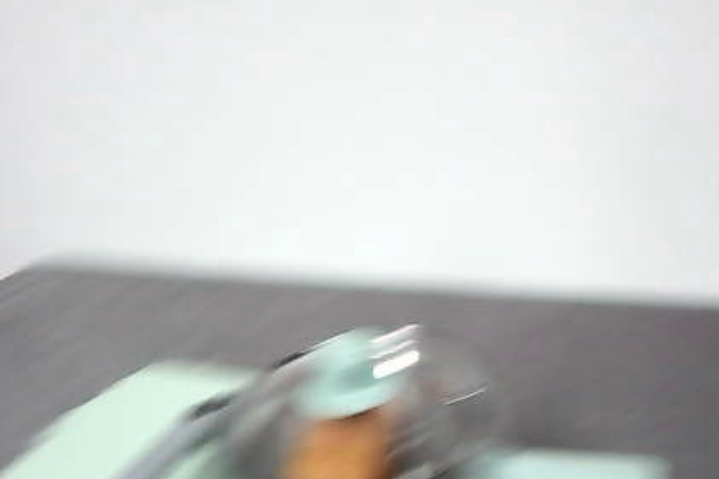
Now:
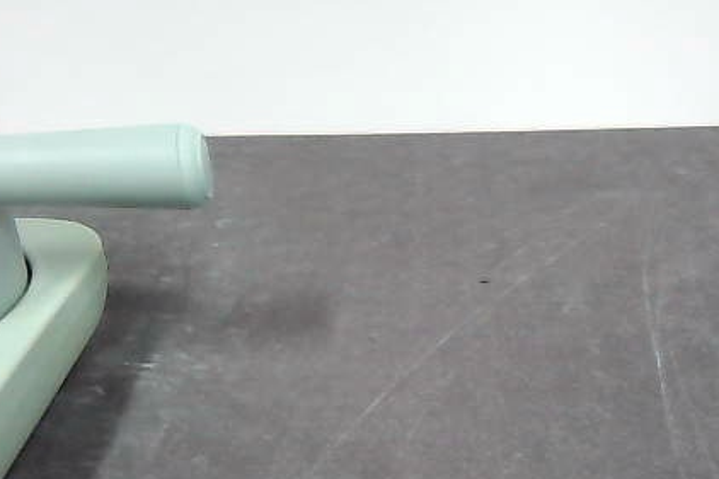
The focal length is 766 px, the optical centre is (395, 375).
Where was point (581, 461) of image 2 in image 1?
out of view
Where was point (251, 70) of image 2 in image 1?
[662, 247]
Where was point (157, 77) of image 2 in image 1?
[577, 249]
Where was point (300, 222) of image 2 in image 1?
[701, 425]
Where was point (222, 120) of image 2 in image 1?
[628, 284]
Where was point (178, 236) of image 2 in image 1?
[592, 428]
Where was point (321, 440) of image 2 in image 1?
out of view
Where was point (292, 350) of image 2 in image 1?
out of view
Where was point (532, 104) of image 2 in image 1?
out of view
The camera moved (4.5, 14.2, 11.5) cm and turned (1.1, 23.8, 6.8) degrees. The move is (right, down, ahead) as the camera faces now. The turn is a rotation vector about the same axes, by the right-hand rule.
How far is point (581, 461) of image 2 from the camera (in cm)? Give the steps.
Match in image 1: out of view, so can't triangulate
Estimated depth ≈ 31.6 cm
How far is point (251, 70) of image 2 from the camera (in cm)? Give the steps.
Match in image 1: (662, 247)
Lens distortion: small
With the camera's turn undone = (662, 247) rotated by (-1.1, -23.8, -6.8) degrees = (319, 258)
Parallax in y = 258 − 70 = 188 px
Pixels from centre = 258 − 375 = -117 px
Depth = (focal length × move down − pixels from centre × move ahead) ÷ parallax = (766 × 14.2 − (-117) × 11.5) ÷ 188 = (10877.2 − (-1345.5)) ÷ 188 = 12222.7 ÷ 188 = 65.0 cm
